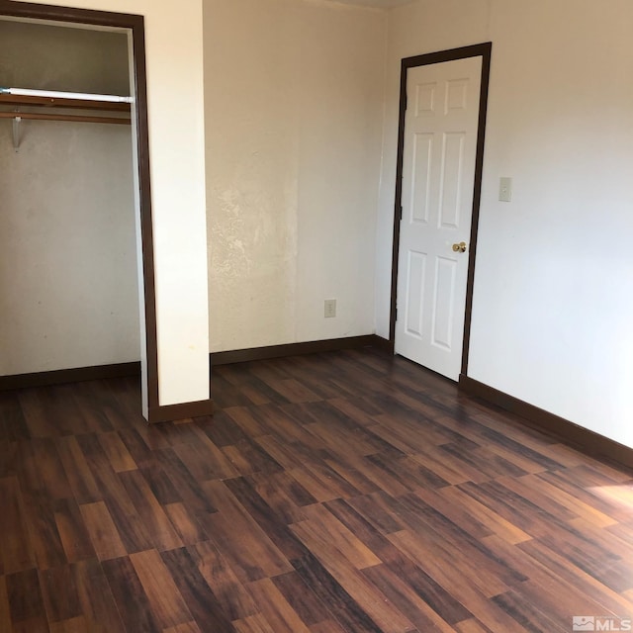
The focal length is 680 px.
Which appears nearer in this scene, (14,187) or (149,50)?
(149,50)

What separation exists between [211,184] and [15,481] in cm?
230

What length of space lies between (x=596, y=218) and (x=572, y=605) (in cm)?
192

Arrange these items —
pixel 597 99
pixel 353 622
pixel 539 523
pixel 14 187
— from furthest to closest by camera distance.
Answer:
pixel 14 187
pixel 597 99
pixel 539 523
pixel 353 622

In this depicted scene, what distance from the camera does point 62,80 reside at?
4.02 metres

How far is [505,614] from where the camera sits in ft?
7.42

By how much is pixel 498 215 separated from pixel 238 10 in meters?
2.14

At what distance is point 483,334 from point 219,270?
1.84 meters

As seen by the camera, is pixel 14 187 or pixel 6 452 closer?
pixel 6 452

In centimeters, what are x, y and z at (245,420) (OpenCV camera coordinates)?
(-40, 59, 386)

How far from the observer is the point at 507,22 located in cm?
384

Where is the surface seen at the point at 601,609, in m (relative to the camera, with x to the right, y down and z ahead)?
(0.96, 0.99, 2.30)

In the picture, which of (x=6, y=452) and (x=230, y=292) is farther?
(x=230, y=292)

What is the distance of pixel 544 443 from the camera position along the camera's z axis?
11.9 feet

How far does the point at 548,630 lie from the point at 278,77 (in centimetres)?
374

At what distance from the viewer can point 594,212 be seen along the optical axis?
135 inches

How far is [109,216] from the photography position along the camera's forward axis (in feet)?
14.1

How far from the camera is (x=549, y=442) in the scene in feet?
12.0

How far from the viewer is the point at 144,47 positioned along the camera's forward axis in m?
3.37

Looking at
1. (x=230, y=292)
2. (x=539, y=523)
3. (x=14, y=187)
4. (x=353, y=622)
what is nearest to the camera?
(x=353, y=622)

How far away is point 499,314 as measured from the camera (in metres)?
4.10

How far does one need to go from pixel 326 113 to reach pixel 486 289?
1749mm

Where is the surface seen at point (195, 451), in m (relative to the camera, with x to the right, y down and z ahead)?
(-0.61, 0.68, 3.44)
